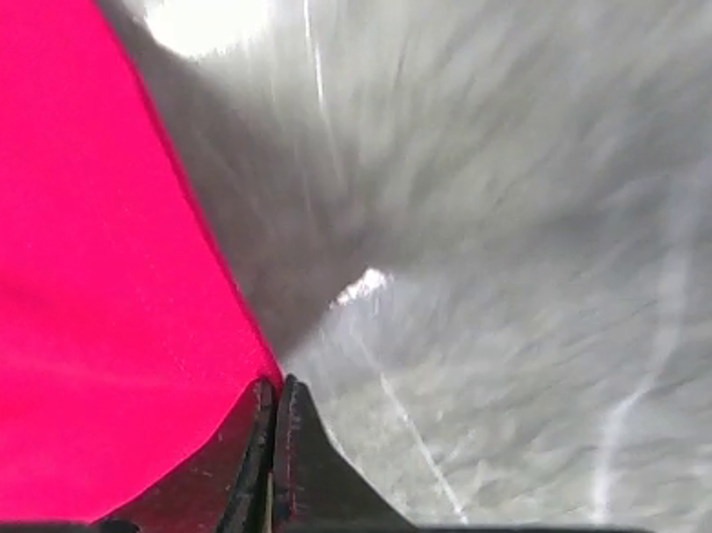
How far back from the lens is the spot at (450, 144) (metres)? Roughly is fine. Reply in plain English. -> The distance from the camera to the spot at (450, 144) is 0.18 m.
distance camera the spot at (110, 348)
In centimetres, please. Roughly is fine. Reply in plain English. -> Measured from the camera, the spot at (110, 348) is 19 cm away.
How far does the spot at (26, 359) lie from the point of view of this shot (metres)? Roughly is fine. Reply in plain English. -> From the lens, the spot at (26, 359) is about 0.19 m away.
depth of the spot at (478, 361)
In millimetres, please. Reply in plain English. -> The depth of the spot at (478, 361) is 197 mm.
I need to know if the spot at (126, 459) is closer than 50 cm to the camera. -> Yes.
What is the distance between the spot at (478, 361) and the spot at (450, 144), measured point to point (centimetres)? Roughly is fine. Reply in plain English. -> The segment joining the spot at (478, 361) and the spot at (450, 144) has a length of 6 cm.
